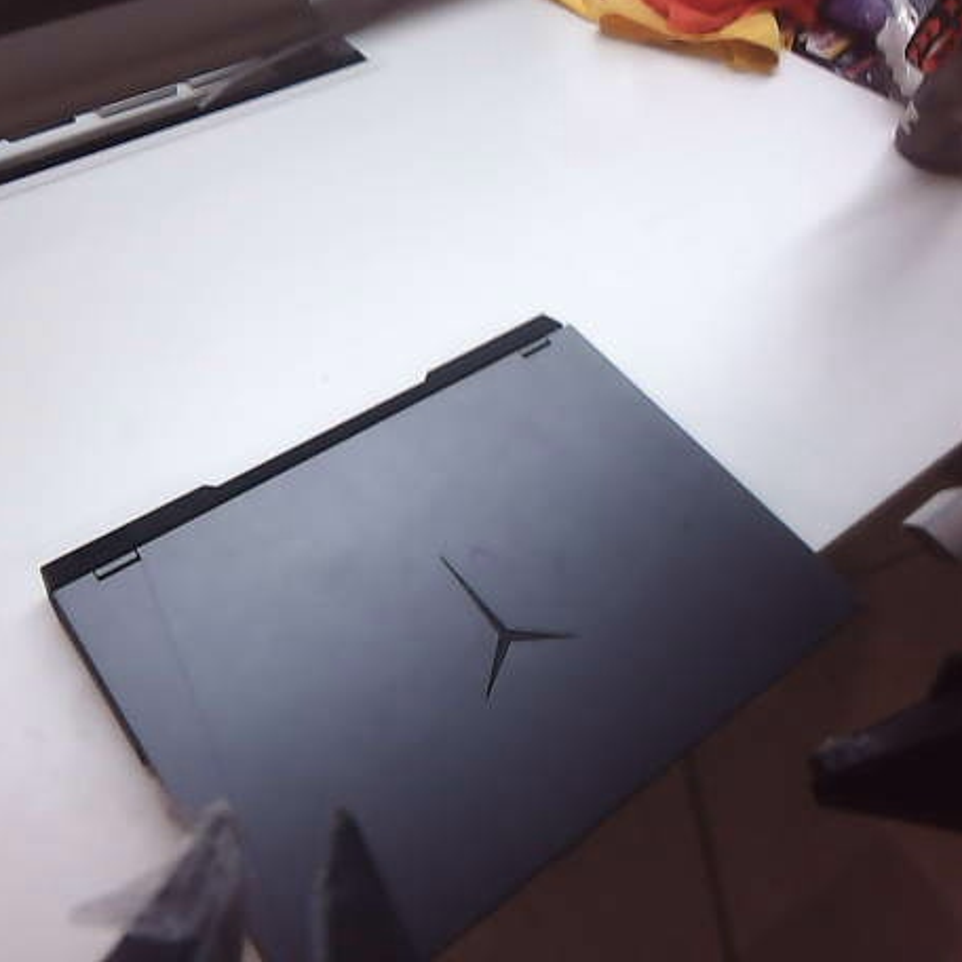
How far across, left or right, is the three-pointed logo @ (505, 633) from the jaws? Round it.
right 7cm

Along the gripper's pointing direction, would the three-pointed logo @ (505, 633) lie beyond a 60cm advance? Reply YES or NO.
NO

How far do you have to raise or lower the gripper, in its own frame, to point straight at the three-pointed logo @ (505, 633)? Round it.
down 24cm

